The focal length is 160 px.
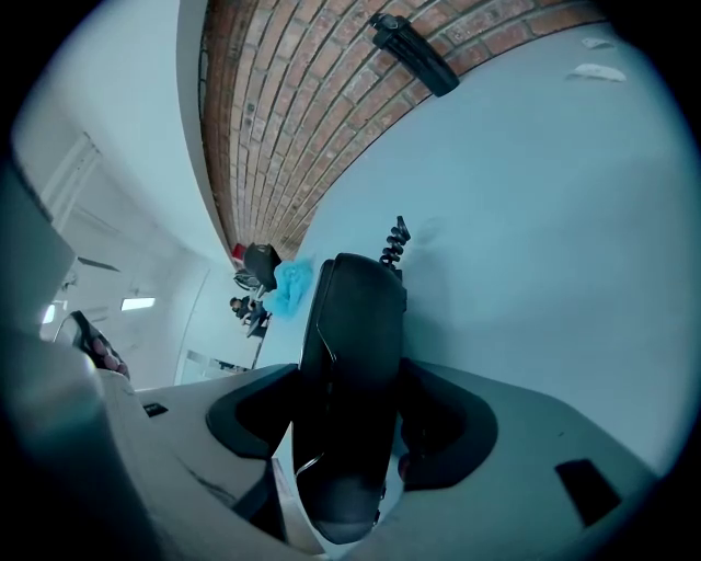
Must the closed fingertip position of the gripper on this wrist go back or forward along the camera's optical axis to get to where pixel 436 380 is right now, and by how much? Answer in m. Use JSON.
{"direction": "back", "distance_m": 0.035}

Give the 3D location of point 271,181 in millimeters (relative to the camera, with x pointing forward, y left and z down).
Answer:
(738, 402, -501)

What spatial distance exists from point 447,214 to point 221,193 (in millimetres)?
1386

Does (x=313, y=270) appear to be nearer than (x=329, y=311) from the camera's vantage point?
No

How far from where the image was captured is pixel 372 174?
1.045 feet

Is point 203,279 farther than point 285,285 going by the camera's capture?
Yes

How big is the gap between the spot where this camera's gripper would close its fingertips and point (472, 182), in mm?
182

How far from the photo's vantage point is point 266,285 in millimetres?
1110

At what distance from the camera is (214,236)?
4.747ft

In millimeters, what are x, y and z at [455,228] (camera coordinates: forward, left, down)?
(118, -87, -41)

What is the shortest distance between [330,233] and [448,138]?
29.1 cm

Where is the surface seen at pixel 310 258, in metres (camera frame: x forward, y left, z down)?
(0.426, 0.100, -0.053)

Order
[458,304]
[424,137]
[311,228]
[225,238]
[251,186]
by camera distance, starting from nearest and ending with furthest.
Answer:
[458,304] → [424,137] → [311,228] → [251,186] → [225,238]

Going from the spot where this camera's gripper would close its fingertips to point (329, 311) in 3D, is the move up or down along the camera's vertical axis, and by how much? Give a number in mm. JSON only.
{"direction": "up", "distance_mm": 32}

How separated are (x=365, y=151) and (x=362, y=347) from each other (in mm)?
596

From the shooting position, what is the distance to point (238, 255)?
1948mm

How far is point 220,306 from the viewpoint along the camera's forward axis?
3.574 m

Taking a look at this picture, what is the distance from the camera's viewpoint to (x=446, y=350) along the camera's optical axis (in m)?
0.091

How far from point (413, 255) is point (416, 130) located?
28.7 centimetres

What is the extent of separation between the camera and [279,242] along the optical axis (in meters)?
1.507

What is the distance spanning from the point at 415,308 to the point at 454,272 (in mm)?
40

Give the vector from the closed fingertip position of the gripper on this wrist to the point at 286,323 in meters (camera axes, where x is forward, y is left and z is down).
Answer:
(0.247, 0.134, 0.050)

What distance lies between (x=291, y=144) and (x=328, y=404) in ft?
2.477

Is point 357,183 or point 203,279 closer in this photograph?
point 357,183

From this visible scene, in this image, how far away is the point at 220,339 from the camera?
3.480 m

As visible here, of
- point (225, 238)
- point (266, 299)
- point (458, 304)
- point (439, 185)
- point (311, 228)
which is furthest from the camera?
point (225, 238)

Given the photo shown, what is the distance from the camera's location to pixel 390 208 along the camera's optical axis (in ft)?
0.691
